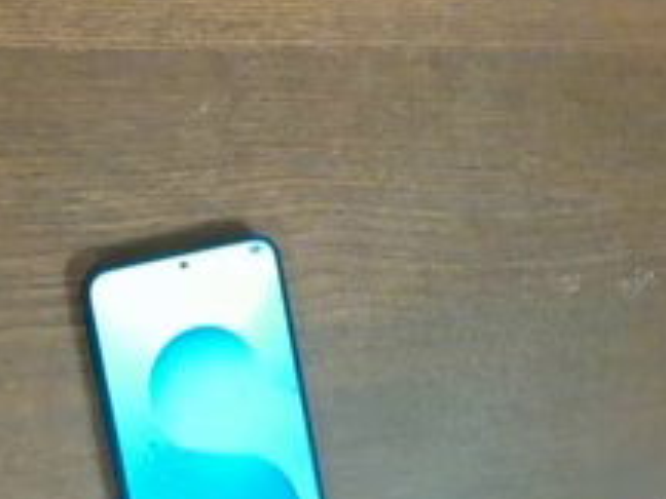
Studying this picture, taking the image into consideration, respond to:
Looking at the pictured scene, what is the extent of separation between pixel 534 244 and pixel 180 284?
0.17m

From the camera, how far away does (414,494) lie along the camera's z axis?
1.352 ft

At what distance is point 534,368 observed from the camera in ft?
1.45

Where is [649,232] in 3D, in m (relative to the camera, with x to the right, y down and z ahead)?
(0.139, -0.008, 0.473)

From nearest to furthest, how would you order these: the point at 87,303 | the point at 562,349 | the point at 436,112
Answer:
the point at 87,303 → the point at 436,112 → the point at 562,349

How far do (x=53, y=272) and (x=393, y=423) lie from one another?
0.15 m

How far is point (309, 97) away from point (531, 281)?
12.7 centimetres

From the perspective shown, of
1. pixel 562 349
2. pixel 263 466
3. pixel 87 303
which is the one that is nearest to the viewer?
pixel 87 303

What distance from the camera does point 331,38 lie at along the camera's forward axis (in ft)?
1.31

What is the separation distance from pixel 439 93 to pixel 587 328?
12.3 centimetres

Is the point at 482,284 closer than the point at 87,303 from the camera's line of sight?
No

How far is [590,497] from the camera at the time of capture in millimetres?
454

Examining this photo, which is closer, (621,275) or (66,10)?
(66,10)

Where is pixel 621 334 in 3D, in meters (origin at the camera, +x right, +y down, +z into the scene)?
(0.124, 0.037, 0.464)

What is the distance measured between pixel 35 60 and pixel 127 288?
0.286 feet

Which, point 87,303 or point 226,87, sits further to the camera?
point 226,87

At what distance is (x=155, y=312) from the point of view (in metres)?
0.35

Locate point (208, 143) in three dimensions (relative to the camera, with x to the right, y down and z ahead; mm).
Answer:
(-47, -40, 373)

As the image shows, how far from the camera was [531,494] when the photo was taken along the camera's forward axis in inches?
17.30

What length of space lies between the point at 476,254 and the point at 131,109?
158mm

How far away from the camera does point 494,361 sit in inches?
16.99

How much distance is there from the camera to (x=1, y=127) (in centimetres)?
33.6

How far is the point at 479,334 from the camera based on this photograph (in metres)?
0.43
